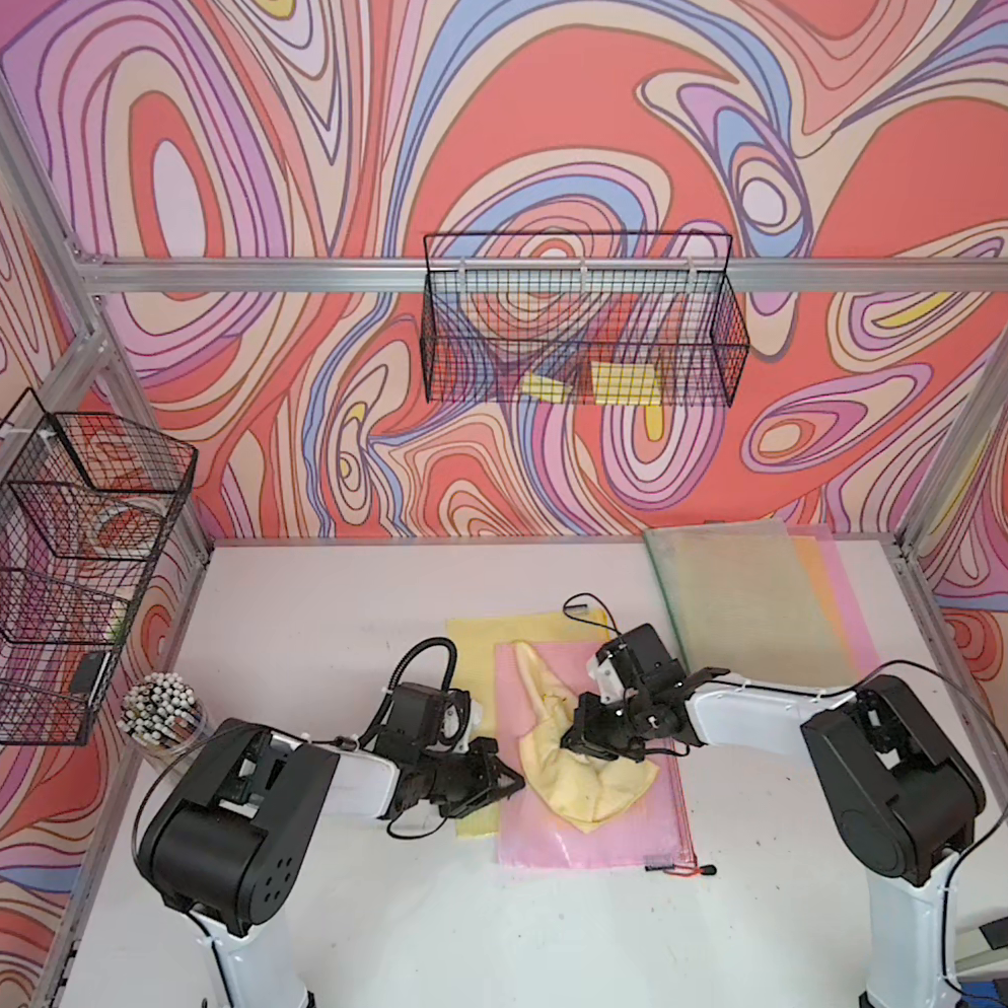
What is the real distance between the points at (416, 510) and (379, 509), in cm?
6.0
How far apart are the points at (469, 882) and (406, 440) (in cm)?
64.0
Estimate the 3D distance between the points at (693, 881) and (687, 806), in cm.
9.4
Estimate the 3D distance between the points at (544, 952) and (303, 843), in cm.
41.1
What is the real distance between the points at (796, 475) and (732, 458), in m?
0.111
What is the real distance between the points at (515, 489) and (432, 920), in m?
0.658
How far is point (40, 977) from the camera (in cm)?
85.5
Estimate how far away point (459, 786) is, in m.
0.856
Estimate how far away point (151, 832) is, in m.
0.504
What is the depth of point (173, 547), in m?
1.197
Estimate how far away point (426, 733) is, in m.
0.820
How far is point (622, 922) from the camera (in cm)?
85.6
